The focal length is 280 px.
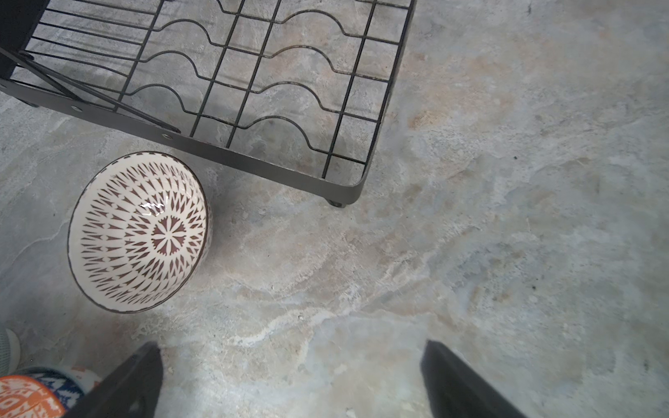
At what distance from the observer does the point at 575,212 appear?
0.816 feet

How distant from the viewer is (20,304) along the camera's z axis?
23.2 cm

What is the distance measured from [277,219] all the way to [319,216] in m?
0.04

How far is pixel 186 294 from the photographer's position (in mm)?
236

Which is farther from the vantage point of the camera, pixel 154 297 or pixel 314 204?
pixel 314 204

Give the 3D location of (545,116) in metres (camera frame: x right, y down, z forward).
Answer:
(0.176, -0.074, 0.262)

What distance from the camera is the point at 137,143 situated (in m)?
0.26

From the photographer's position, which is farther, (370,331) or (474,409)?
(370,331)

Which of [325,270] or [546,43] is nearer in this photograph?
[325,270]

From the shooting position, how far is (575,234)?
245 millimetres

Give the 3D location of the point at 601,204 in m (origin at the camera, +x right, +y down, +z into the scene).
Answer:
(0.204, -0.004, 0.250)

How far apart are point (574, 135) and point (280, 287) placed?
0.892 feet

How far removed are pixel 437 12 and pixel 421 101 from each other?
0.09 metres

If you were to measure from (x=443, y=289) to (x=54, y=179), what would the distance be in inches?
15.55

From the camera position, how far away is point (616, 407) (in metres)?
0.23

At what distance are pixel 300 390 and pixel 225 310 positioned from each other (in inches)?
3.40

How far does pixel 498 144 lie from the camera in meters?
0.26

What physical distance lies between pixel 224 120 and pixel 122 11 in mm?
196

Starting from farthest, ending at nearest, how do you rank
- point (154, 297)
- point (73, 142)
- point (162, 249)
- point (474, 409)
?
point (73, 142) > point (162, 249) > point (154, 297) > point (474, 409)

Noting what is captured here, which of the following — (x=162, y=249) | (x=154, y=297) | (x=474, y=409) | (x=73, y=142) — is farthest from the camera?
(x=73, y=142)

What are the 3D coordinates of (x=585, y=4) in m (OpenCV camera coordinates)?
(0.221, -0.172, 0.280)

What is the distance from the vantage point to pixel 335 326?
0.23 m

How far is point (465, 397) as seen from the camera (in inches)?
3.16
